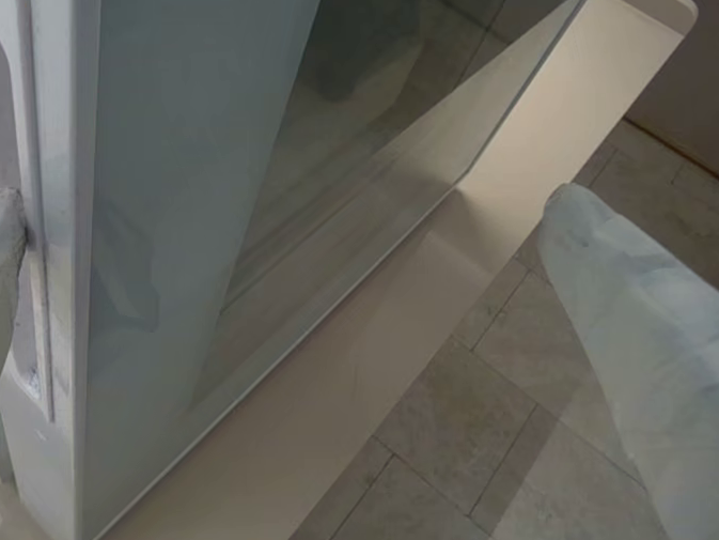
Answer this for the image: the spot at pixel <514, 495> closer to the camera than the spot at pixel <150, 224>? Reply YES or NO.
NO.
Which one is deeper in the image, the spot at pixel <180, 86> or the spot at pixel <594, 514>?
The spot at pixel <594, 514>.
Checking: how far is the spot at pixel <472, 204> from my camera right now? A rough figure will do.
~558 millimeters.
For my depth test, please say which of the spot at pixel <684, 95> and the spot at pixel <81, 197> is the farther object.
The spot at pixel <684, 95>.
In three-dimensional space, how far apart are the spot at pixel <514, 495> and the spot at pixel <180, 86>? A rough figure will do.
~1526 millimeters.
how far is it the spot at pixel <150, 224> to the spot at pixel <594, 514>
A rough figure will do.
~1611 millimeters.
